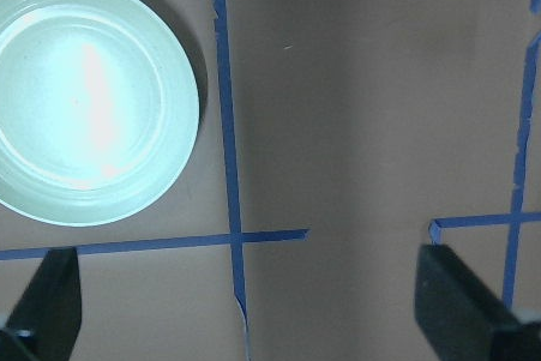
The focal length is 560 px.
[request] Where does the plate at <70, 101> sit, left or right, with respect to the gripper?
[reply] Left.
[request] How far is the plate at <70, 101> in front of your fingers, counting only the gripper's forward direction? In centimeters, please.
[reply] 28.8 cm.
